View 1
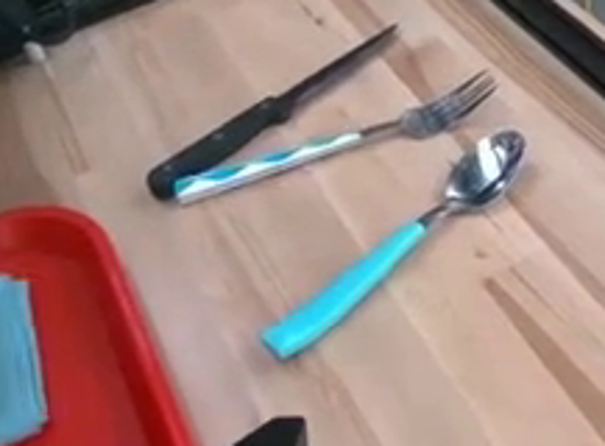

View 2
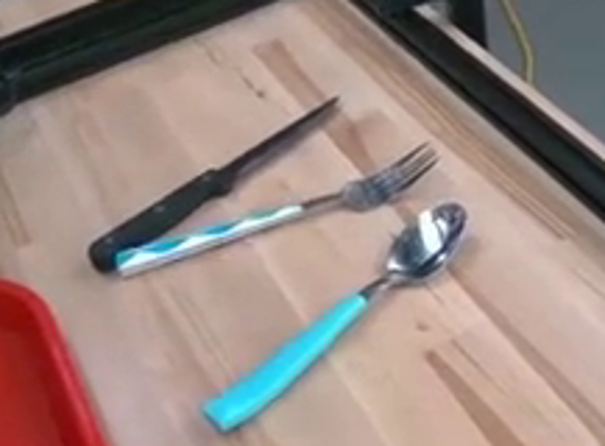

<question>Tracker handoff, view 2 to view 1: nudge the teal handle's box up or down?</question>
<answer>up</answer>
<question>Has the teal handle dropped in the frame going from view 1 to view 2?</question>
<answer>yes</answer>
